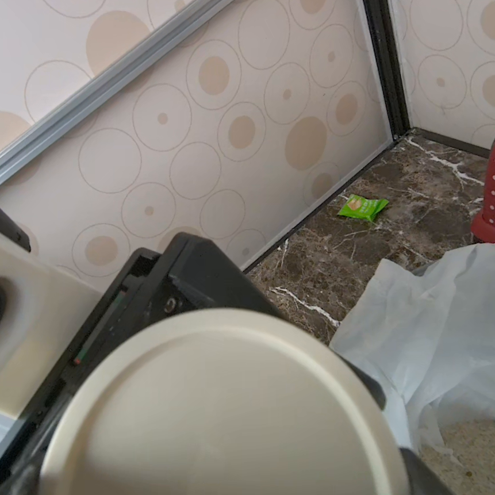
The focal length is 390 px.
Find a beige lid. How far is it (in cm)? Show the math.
Pixel: (225, 478)
Edge pixels: (47, 454), (399, 454)
Apparent span = 399 − 47 = 352 px
Physical span ≈ 7.8 cm
Depth = focal length × physical span / apparent span = 390 × 7.8 / 352 = 8.6 cm
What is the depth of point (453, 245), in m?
0.618
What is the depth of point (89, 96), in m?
0.573
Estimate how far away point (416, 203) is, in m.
0.704
